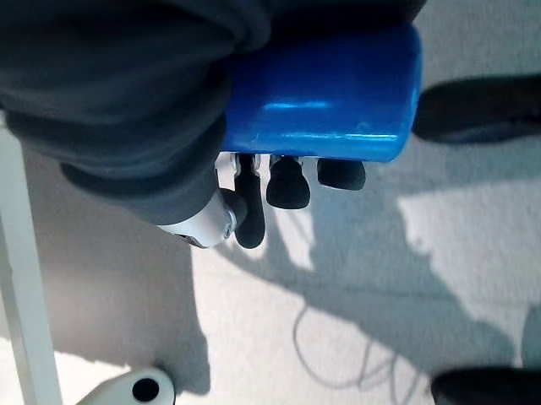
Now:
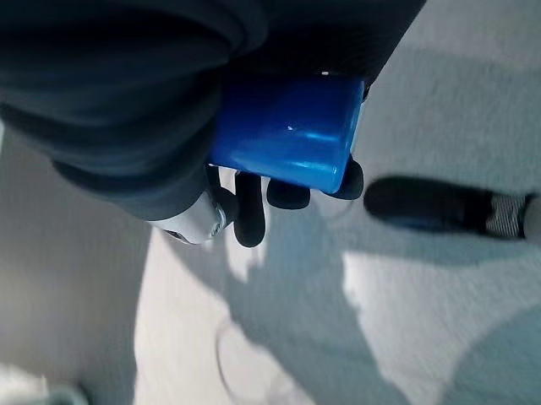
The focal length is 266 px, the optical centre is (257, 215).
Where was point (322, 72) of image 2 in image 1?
moved
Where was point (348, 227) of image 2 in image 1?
[396, 159]
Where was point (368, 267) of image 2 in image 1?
[426, 199]
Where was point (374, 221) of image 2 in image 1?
[427, 146]
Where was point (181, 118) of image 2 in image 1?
on the gripper
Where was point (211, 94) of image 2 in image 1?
on the gripper
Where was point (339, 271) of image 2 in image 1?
[393, 210]
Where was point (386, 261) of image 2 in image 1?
[447, 187]
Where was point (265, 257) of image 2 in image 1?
[308, 213]
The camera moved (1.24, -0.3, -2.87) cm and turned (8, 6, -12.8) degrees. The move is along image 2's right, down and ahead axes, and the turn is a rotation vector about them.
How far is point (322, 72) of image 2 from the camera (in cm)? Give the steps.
Match in image 1: it moved, so can't triangulate
Estimated depth ≈ 9.6 cm
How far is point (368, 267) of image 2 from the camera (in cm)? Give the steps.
Match in image 1: (426, 199)
Lens distortion: small
Without the rotation = (426, 199) rotated by (-8, -6, 12.8) degrees = (386, 269)
Shift in x = 386 - 368 = 18 px
Pixels from centre = 386 - 257 = 129 px
Depth = (focal length · move right - pixels from centre · move ahead) / shift = (266 · 1.24 - 129 · (-2.87)) / 18 = (329.84 - (-370.23)) / 18 = 700.07 / 18 = 38.9 cm
